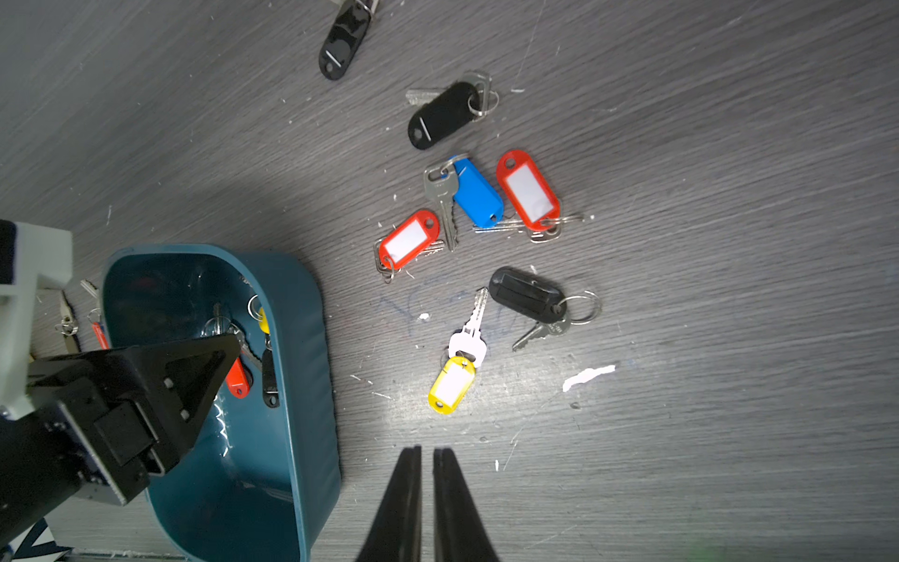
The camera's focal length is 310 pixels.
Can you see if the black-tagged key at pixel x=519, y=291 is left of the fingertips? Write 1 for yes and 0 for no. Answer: 0
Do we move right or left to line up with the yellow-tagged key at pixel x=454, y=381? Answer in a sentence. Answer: With respect to the fingers, the yellow-tagged key at pixel x=454, y=381 is located on the right.
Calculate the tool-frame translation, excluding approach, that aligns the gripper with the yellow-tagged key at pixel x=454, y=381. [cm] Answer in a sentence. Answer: The alignment correction needed for the yellow-tagged key at pixel x=454, y=381 in the tool frame is 1 centimetre to the right and 7 centimetres down.
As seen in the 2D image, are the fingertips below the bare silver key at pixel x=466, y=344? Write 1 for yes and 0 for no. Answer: 1.
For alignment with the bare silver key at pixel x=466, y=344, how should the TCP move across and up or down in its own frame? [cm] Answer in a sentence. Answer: To center the bare silver key at pixel x=466, y=344 on the tool axis, the gripper moves 2 centimetres to the right and 5 centimetres down.
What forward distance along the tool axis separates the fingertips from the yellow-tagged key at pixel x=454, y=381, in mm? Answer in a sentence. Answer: The yellow-tagged key at pixel x=454, y=381 lies ahead of the gripper tips, along the gripper axis, by 111 millimetres.
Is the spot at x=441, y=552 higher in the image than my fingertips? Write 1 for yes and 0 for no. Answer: 0.
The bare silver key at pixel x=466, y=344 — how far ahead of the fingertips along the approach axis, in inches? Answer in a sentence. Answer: The forward distance from the fingertips along the gripper's axis to the bare silver key at pixel x=466, y=344 is 5 inches.
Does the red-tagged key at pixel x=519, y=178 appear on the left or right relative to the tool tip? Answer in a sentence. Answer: The lateral correction needed for the red-tagged key at pixel x=519, y=178 is to the right.
